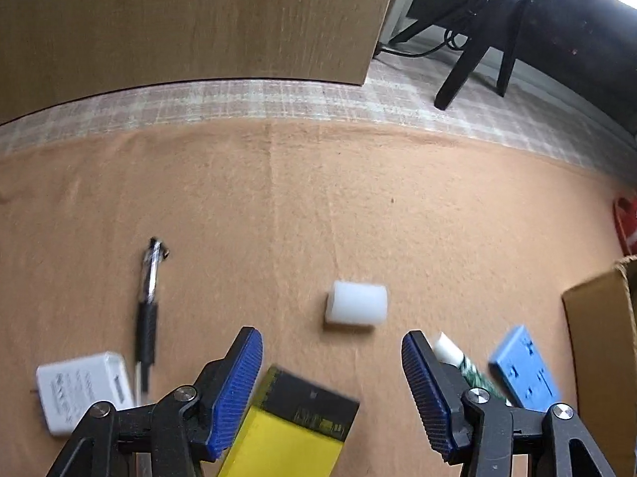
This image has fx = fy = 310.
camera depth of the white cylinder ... 15.0 centimeters
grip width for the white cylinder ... 3.1 centimeters
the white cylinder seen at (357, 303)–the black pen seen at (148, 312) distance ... 10.4 centimeters
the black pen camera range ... 12.6 centimeters
